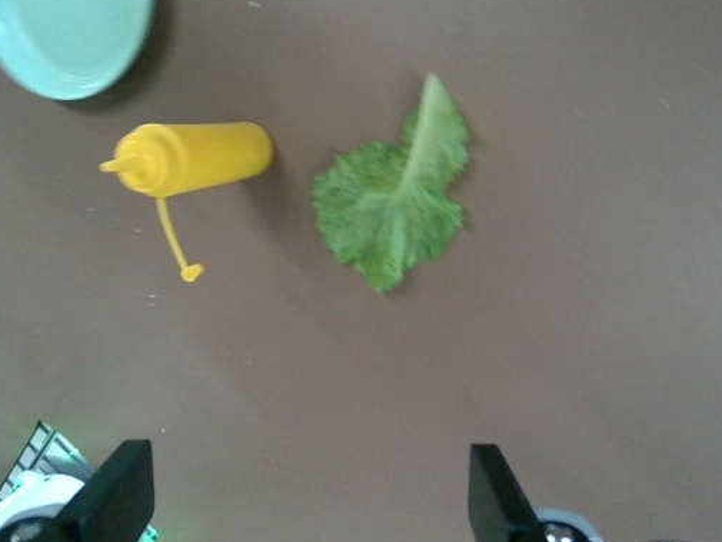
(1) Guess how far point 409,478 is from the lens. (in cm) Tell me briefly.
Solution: The distance from the camera to point 409,478 is 51.6 centimeters.
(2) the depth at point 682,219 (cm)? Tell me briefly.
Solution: Point 682,219 is at a depth of 39.1 centimeters.
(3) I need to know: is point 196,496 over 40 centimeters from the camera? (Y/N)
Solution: Y
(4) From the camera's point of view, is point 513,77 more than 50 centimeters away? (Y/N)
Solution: N
